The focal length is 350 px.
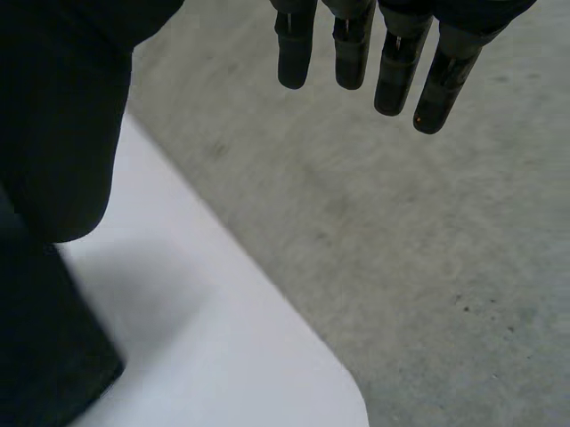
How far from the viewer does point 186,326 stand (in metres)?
0.326

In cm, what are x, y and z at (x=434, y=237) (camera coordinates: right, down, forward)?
(22.9, 4.1, 52.6)

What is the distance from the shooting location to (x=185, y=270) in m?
0.385

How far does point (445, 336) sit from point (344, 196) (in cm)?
27.4

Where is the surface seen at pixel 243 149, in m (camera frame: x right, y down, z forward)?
(-0.058, -0.094, 0.536)

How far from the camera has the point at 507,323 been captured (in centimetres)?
53.2

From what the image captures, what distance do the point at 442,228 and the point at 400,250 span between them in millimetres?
69

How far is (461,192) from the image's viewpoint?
51.1cm

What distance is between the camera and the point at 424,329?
1.800ft

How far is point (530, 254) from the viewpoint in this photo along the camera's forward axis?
51.4 cm

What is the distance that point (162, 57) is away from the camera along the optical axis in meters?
0.527

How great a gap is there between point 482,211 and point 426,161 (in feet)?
0.364

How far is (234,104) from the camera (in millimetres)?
527

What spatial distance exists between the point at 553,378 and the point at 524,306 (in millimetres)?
126

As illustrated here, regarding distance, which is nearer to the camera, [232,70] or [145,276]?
[145,276]

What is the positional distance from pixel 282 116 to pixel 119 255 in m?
0.308

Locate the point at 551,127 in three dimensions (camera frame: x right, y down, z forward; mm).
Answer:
(376, -116, 484)

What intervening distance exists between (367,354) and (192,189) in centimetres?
38.6

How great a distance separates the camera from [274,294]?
0.537 m

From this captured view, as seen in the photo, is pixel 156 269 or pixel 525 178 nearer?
pixel 156 269

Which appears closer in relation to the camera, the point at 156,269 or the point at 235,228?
the point at 156,269
